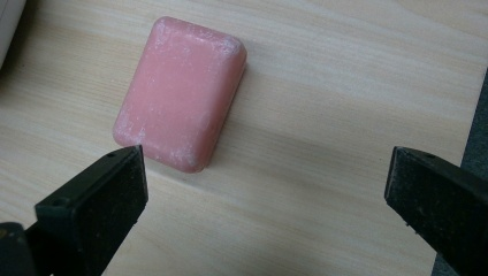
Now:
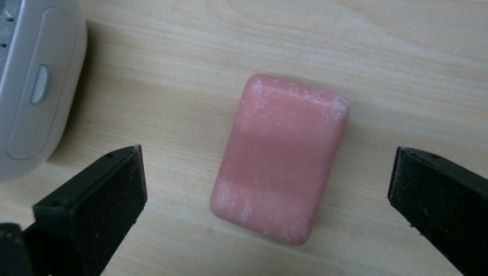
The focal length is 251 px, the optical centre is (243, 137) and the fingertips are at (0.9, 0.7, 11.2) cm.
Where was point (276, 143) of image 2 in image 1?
[171, 75]
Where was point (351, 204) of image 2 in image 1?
[251, 147]
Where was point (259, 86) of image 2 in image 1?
[162, 25]
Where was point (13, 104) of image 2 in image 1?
out of view
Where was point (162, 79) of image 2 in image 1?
[95, 28]
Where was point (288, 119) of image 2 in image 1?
[183, 54]
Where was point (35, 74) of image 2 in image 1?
out of view
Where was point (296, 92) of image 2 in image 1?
[192, 31]
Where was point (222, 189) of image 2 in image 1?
[122, 116]
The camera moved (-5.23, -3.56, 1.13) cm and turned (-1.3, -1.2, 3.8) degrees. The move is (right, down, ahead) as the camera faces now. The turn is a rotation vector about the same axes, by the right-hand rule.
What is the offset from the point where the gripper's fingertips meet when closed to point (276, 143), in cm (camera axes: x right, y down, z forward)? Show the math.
In image 1: (171, 75)
Lens distortion: small
With the camera's turn undone = (171, 75) rotated by (1.3, 1.2, -3.8) degrees = (172, 74)
Disparity in x = 172 − 276 = -104 px
Pixels from centre = 172 − 243 = -71 px
Depth = (focal length × move right − pixels from centre × move ahead) / disparity = (251 × (-5.23) − (-71) × 1.13) / (-104) = (-1312.73 − (-80.23)) / (-104) = -1232.5 / (-104) = 11.9 cm
Right of the camera = (x − centre x) × depth / focal length = (276 − 243) × 11.9 / 251 = 1.6 cm
Down from the camera = (y − centre y) × depth / focal length = (143 − 137) × 11.9 / 251 = 0.3 cm
Offset = (right, down, depth) − fingertips = (1.6, 0.3, 11.9) − (0.9, 0.7, 11.2) = (0.7, -0.4, 0.7) cm
If I closed now, would that point be between the fingertips? maybe
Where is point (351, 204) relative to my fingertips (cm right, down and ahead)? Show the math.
In image 1: (251, 147)
Lens distortion: small
With the camera's turn undone = (251, 147) rotated by (1.3, 1.2, -3.8) degrees = (257, 141)
Disparity in x = 257 − 351 = -94 px
Pixels from centre = 257 − 243 = 14 px
Depth = (focal length × move right − pixels from centre × move ahead) / disparity = (251 × (-5.23) − 14 × 1.13) / (-94) = (-1312.73 − 15.82) / (-94) = -1328.55 / (-94) = 14.1 cm
Right of the camera = (x − centre x) × depth / focal length = (351 − 243) × 14.1 / 251 = 6.1 cm
Down from the camera = (y − centre y) × depth / focal length = (204 − 137) × 14.1 / 251 = 3.8 cm
Offset = (right, down, depth) − fingertips = (6.1, 3.8, 14.1) − (0.9, 0.7, 11.2) = (5.2, 3.1, 2.9) cm
If I closed now, would that point be between the fingertips? no
